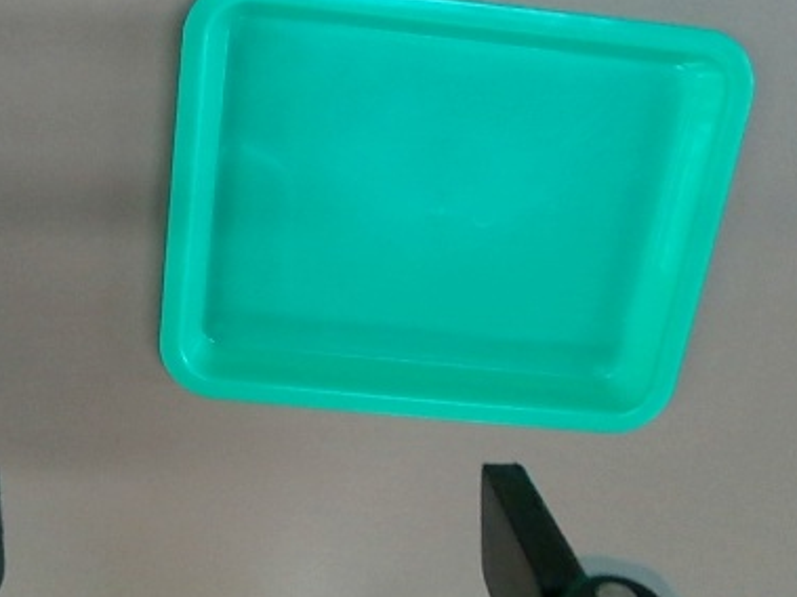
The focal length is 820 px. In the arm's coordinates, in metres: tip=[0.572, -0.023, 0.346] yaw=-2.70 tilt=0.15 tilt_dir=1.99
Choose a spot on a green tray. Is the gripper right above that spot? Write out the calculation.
Green tray: pixel (446, 207)
Spot straight below the gripper: (272, 132)
Offset right in the picture: about 0.109 m
Offset up in the picture: about -0.050 m
Picture right, in the arm's axes = (cos(yaw), sin(yaw)) = (cos(-2.70), sin(-2.70)) = (-0.904, -0.427)
Picture up, in the arm's axes = (-sin(yaw), cos(yaw)) = (0.427, -0.904)
Move = offset right * picture right + offset up * picture up = 0.109 * (-0.904, -0.427) + (-0.050) * (0.427, -0.904) = (-0.120, -0.001) m
Goal = tip + move = (0.572, -0.023) + (-0.120, -0.001) = (0.452, -0.024) m
Length of the move = sqrt((-0.120)^2 + (-0.001)^2) = 0.120 m
Lined up (within 0.02 m)? 0.120 >= 0.02, so no
